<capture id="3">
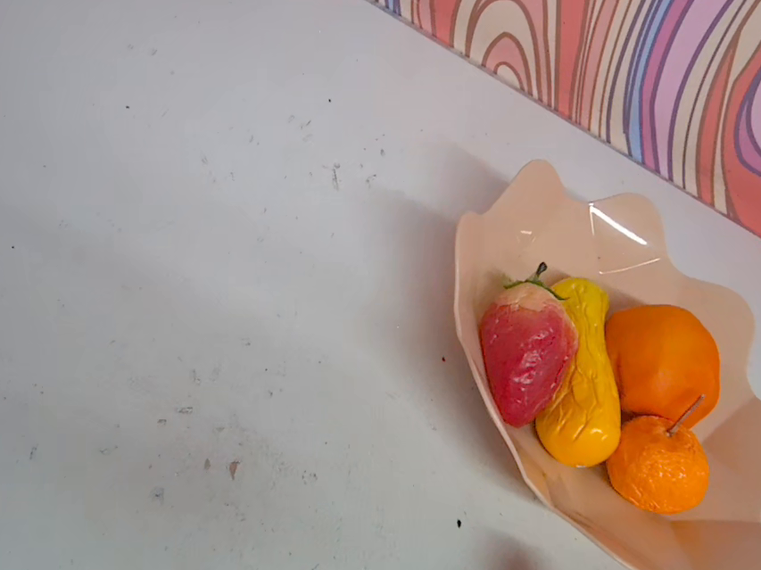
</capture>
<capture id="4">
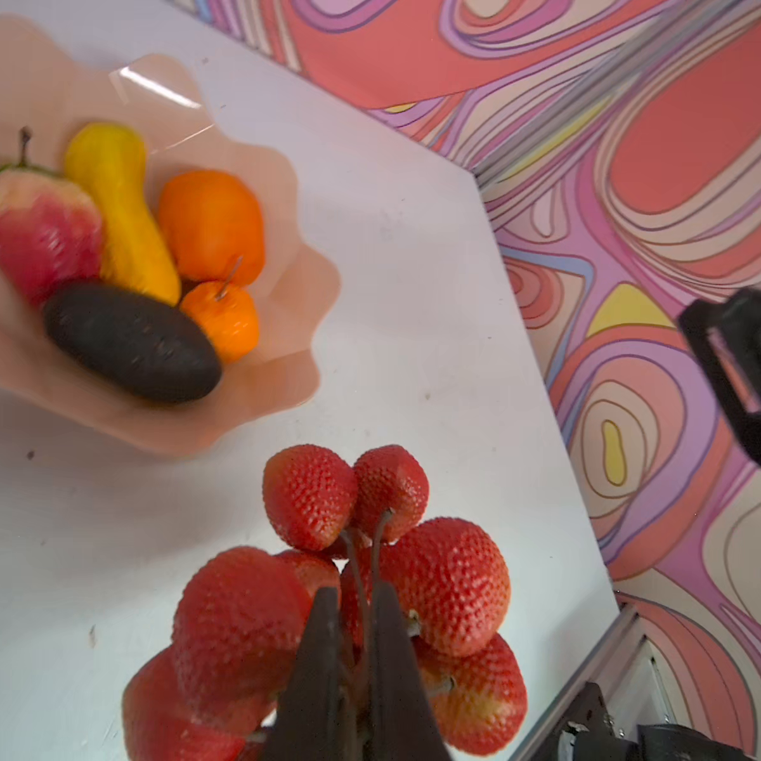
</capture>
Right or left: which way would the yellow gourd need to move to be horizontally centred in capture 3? left
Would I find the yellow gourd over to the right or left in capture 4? left
